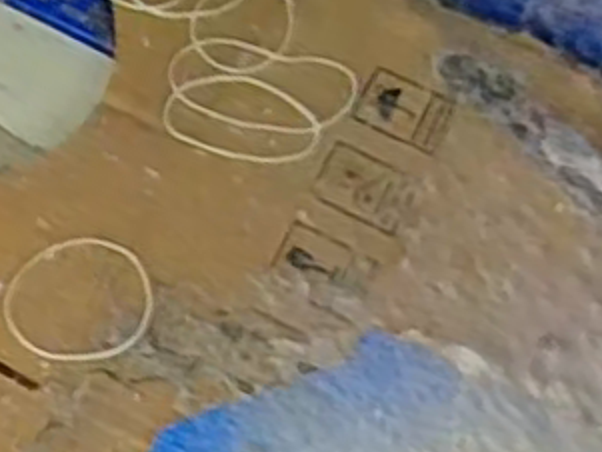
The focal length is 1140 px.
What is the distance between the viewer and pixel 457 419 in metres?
0.448

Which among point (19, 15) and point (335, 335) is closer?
point (335, 335)

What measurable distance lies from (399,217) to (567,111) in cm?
9.2

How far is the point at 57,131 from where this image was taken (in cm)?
48.2

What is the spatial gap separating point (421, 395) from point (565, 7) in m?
0.192

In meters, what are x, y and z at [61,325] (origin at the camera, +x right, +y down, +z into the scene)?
(-0.093, 0.039, 0.433)

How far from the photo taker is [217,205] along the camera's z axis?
0.473 metres

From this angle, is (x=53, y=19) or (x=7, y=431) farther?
(x=53, y=19)

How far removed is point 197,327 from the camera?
0.443 m

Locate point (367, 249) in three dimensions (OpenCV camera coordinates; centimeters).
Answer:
(2.5, 1.0, 47.9)

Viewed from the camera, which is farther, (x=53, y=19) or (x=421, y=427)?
(x=53, y=19)

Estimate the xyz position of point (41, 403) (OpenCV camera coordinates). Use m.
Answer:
(-0.098, 0.067, 0.419)

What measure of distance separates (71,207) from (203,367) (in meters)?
0.089

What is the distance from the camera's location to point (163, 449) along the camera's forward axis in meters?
0.416

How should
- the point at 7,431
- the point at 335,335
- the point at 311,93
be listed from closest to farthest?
1. the point at 7,431
2. the point at 335,335
3. the point at 311,93

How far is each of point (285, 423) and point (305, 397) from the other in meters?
0.014

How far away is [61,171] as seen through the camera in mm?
472

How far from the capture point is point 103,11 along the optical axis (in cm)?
51.3

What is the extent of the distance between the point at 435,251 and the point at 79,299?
14.8cm

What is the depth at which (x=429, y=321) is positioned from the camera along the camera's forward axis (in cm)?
46.9

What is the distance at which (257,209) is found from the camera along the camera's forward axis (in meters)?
0.476

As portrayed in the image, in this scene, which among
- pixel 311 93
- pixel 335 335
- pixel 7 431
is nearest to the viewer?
pixel 7 431

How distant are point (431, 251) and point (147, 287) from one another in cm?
11.9
